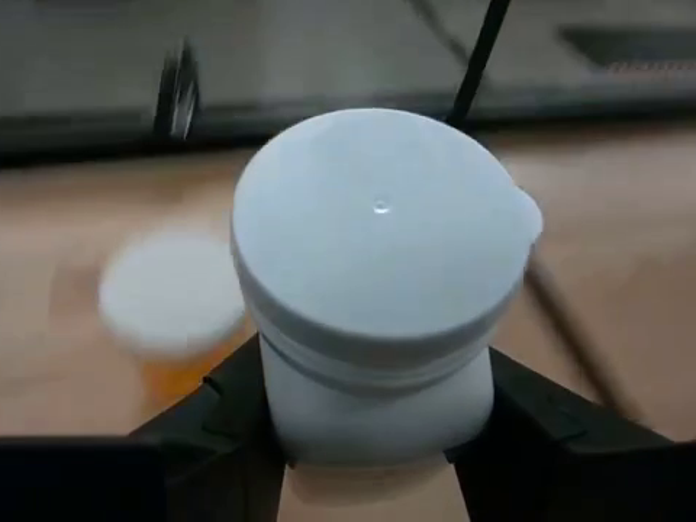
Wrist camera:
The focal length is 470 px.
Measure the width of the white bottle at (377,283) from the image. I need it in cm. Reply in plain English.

Something like 3.6 cm.

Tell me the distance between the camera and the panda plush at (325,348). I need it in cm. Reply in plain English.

I can't tell, because I don't see any panda plush.

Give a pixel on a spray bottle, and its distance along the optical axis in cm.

I'd need a view that shows the spray bottle, and this one doesn't.

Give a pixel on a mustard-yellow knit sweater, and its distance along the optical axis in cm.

This image doesn't seem to have a mustard-yellow knit sweater in it.

